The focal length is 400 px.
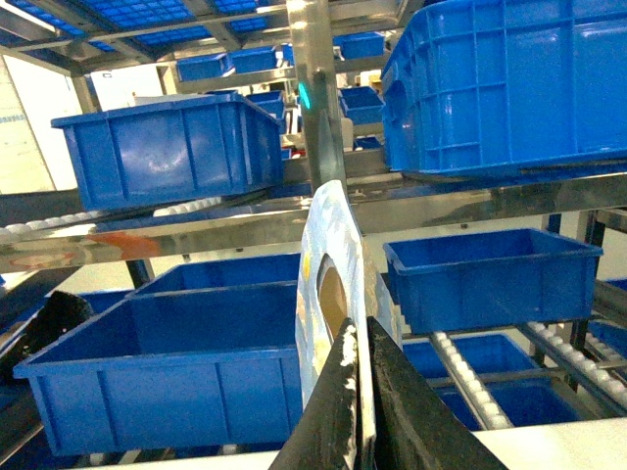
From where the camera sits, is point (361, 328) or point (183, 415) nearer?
point (361, 328)

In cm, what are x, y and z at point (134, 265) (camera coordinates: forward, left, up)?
(122.5, 59.2, -7.5)

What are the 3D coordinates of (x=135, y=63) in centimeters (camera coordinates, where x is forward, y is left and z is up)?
(101.0, 48.7, 46.4)

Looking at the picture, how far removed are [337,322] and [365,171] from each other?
1007 millimetres

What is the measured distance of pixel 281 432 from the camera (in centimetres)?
62.4

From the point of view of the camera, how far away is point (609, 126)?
399mm

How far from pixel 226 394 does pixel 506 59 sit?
0.580 meters

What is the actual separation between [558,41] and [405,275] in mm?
618

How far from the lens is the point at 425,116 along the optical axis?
0.424m

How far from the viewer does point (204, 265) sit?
4.036ft

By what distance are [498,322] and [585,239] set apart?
1.385 ft

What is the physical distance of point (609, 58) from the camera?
0.388 metres

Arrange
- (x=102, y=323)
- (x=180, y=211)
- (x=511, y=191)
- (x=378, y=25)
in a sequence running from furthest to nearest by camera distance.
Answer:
(x=378, y=25), (x=102, y=323), (x=180, y=211), (x=511, y=191)

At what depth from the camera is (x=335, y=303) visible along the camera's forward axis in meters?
0.141

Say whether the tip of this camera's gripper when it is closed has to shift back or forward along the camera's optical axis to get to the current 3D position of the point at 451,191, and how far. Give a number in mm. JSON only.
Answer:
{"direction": "forward", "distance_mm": 315}

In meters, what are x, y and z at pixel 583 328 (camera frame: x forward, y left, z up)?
(1.216, -0.806, -0.270)

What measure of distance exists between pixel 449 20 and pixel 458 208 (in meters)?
0.185

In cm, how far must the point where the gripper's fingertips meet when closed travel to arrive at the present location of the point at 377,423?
2.4

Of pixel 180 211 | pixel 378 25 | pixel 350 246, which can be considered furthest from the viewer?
pixel 378 25

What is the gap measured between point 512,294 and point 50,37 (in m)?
1.198

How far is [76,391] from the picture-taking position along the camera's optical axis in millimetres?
617

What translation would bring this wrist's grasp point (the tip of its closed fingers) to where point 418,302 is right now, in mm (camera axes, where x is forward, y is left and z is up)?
(848, -219, -122)

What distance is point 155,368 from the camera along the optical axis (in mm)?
603

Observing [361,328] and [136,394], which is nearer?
[361,328]

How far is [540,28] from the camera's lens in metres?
0.381

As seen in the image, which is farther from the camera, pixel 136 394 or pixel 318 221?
pixel 136 394

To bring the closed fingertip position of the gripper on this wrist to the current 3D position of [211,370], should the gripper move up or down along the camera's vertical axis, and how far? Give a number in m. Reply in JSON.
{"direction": "down", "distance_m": 0.175}
